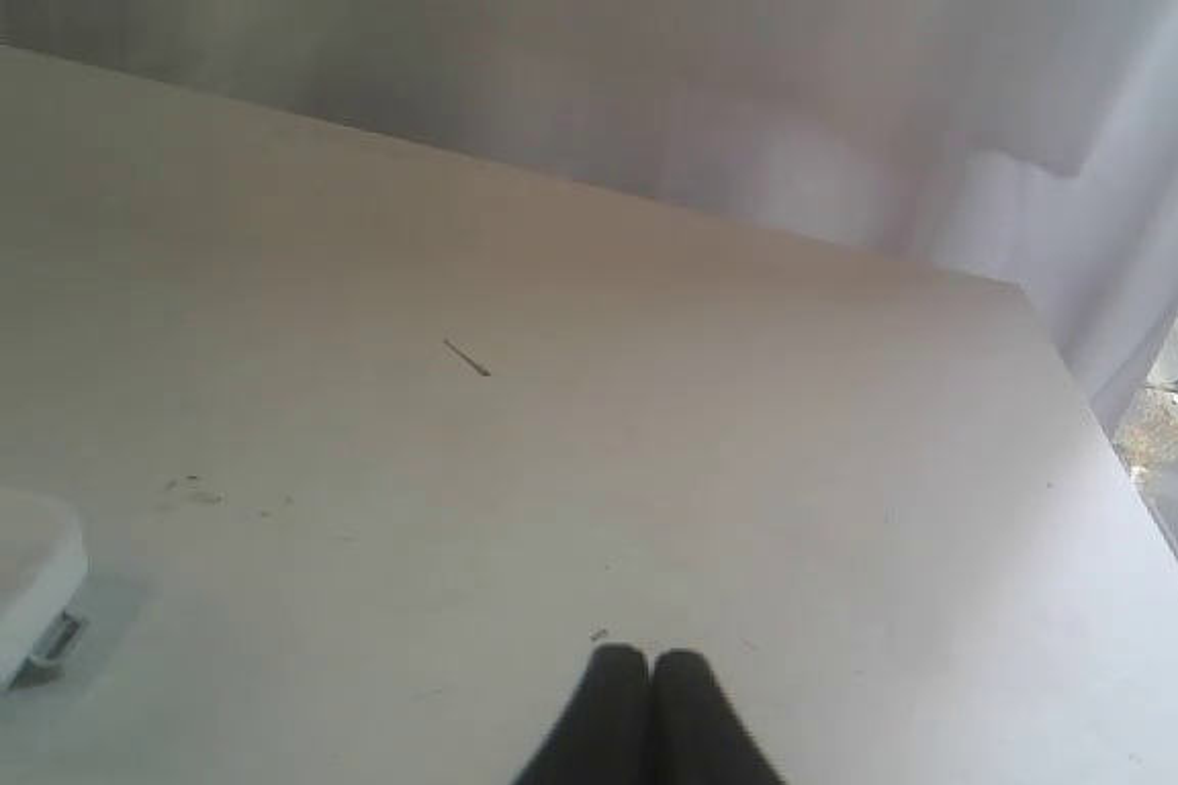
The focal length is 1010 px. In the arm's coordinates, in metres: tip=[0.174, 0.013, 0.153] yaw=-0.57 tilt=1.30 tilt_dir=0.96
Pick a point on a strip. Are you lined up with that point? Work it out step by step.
Strip: at (31, 583)
Where the gripper would land if lowered straight down: below the picture
Gap right in the picture ≈ -0.152 m
Gap up in the picture ≈ 0.127 m
Picture right, in the arm's axes = (cos(yaw), sin(yaw)) = (cos(-0.57), sin(-0.57)) = (0.842, -0.540)
Picture up, in the arm's axes = (-sin(yaw), cos(yaw)) = (0.540, 0.842)
Move = gap right × picture right + gap up × picture up = -0.152 × (0.842, -0.540) + 0.127 × (0.540, 0.842) = (-0.059, 0.189) m
Goal = tip + move = (0.174, 0.013) + (-0.059, 0.189) = (0.115, 0.202) m
Length of the move = √((-0.059)² + 0.189²) = 0.198 m
Lined up (within 0.02 m)? 0.198 ≥ 0.02, so no
